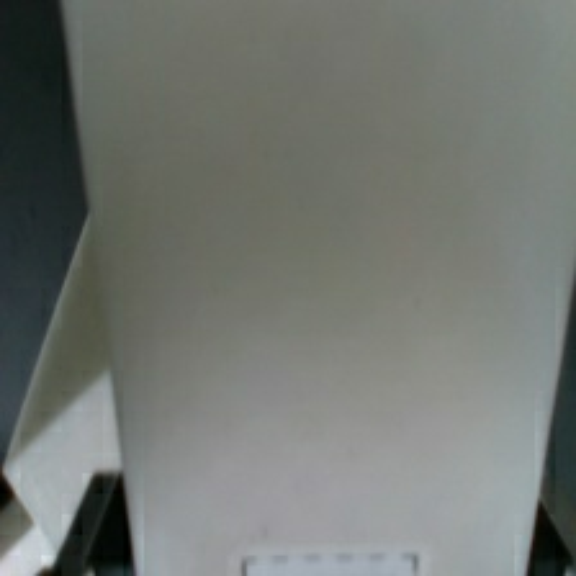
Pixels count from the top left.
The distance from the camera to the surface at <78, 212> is 206 millimeters.
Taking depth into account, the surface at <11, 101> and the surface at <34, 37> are 21 millimeters apart.
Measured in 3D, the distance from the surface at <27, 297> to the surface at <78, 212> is 38 millimeters.
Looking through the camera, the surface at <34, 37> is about 184 millimeters away.
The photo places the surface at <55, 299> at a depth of 213 millimeters.
